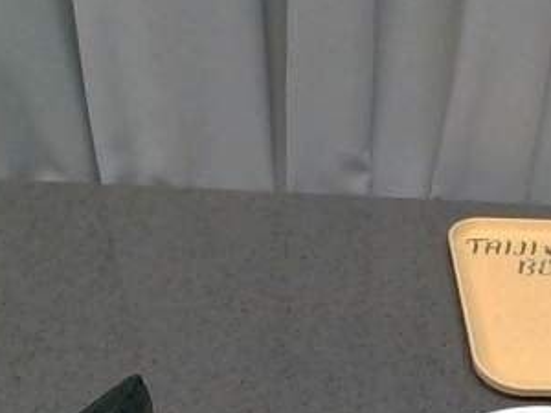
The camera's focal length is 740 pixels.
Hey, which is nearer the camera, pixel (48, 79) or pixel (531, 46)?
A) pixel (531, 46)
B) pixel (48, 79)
A
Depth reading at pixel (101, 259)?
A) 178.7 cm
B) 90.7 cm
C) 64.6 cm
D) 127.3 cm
C
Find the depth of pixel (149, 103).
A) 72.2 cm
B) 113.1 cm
A
